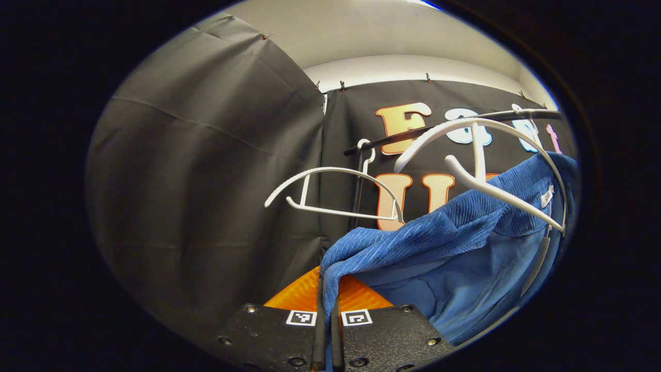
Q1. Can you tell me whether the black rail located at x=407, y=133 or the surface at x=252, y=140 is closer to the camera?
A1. the black rail located at x=407, y=133

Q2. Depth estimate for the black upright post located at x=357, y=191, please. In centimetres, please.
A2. 35.3 cm

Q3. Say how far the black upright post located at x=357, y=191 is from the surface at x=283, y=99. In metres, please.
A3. 0.601 m

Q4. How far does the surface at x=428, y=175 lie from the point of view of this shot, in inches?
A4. 21.8 in

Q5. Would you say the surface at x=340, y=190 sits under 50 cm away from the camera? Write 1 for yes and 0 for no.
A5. 0

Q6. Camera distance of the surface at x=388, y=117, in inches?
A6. 27.6 in

